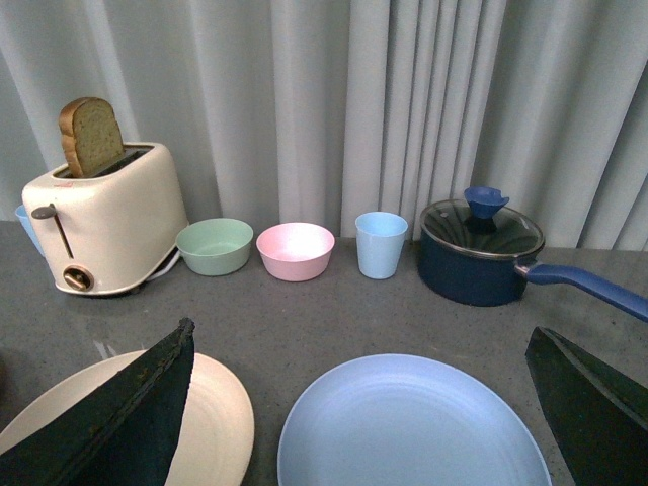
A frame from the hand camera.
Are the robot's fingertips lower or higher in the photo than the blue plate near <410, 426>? The robot's fingertips are higher in the photo.
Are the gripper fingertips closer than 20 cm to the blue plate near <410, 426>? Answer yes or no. no
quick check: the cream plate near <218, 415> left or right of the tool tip left
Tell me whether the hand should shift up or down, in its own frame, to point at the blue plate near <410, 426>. It's down in the gripper's frame.
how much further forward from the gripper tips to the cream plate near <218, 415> The cream plate near <218, 415>: 17.5 cm.
